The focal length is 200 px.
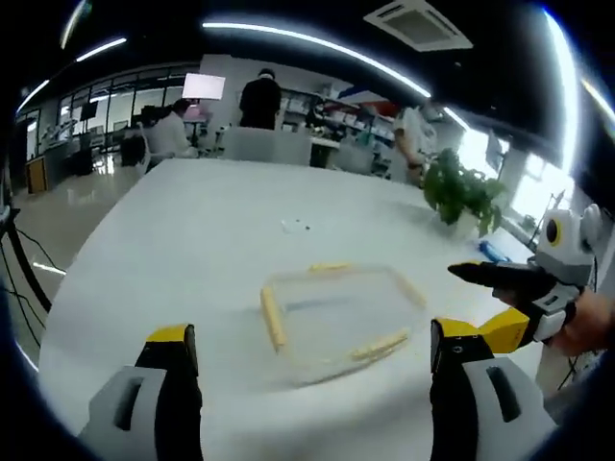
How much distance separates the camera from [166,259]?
264 mm

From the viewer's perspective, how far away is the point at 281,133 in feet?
3.029

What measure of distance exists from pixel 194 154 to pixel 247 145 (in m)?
1.479

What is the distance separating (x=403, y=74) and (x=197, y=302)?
496.1cm

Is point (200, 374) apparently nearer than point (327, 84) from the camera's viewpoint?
Yes

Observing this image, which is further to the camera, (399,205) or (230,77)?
(230,77)

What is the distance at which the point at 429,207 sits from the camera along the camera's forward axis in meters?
0.915

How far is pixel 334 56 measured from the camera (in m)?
3.333

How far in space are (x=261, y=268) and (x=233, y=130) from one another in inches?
31.48

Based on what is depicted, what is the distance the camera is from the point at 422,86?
3302mm

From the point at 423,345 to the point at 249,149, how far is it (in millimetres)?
978

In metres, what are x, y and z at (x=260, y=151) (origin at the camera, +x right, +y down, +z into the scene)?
(-0.254, -0.382, 0.912)

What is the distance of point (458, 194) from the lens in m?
0.552

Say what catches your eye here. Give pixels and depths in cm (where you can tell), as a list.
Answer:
- white desk [192,230]: 34.7 cm
- potted plant [461,197]: 54.5 cm
- clear container [336,315]

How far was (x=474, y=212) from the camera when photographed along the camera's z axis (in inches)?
22.10

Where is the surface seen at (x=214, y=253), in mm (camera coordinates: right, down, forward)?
(-165, 38, 312)

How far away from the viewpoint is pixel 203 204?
444 mm

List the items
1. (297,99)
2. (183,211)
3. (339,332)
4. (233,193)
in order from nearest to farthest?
1. (339,332)
2. (183,211)
3. (233,193)
4. (297,99)
